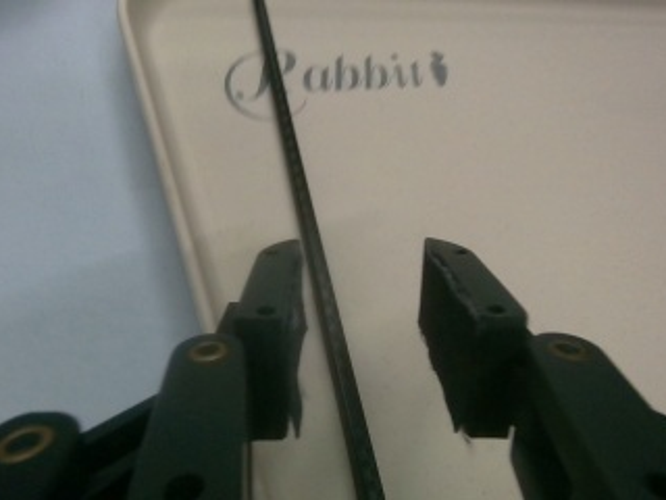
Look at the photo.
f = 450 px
Input: Does the camera see the surface at 48,365 at a greater distance than the surface at 315,28? Yes or no?
Output: No
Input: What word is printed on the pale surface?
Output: Rabbit
Input: When you look at this picture and think about how far things are from the camera, which would you say is nearer, the tray located at 552,157 or the surface at 373,153?
Output: The surface at 373,153
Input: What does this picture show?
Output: A dark two-fingered gripper is open over a cream tray with lettering on it, and a long thin black strip runs across the tray between the fingers.
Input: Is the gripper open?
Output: Yes, there is a gap between its two fingers.
